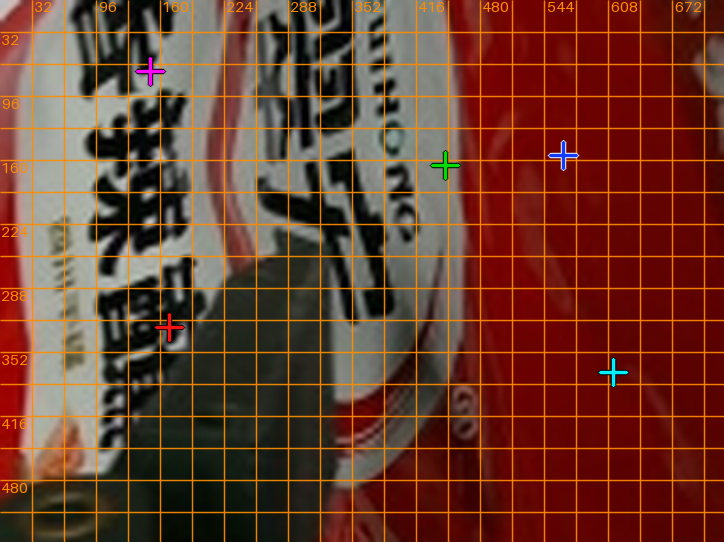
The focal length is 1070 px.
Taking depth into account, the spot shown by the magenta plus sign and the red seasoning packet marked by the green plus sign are 8.0 centimetres apart.
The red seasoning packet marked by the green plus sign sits 12.1 centimetres from the camera.
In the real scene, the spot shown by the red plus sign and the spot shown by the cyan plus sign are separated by 8.8 centimetres, point to point.
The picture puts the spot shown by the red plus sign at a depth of 17.0 centimetres.
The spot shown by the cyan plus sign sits 10.0 centimetres from the camera.
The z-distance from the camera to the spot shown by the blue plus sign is 10.3 centimetres.
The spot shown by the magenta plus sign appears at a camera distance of 18.3 centimetres.
